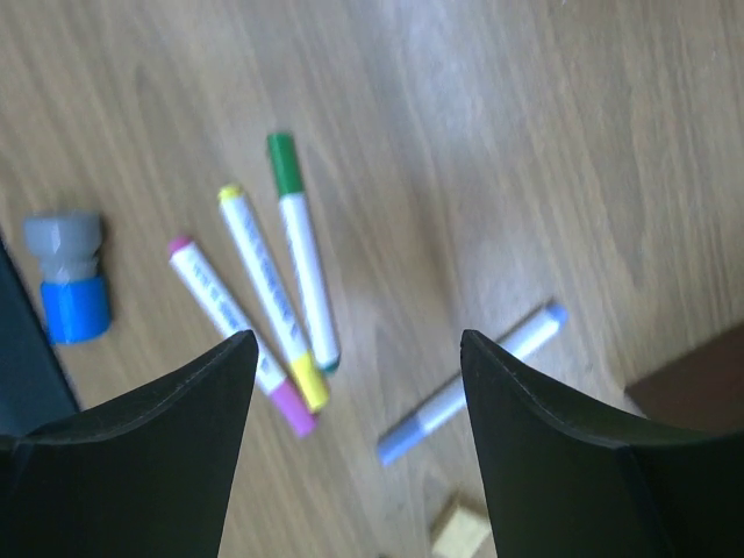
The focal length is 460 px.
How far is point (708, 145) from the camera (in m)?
0.205
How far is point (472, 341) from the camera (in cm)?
13.2
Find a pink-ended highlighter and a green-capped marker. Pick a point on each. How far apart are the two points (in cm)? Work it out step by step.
Pink-ended highlighter: at (190, 262), depth ≈ 23.1 cm
Green-capped marker: at (287, 174), depth ≈ 22.1 cm
Offset in the image plane ≈ 6.6 cm
Depth offset = 23.1 − 22.1 = 1.0 cm
Straight-line distance = √(offset in the image plane² + depth offset²) = √(6.6² + 1.0²) = 6.7 cm
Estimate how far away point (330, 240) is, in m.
0.231
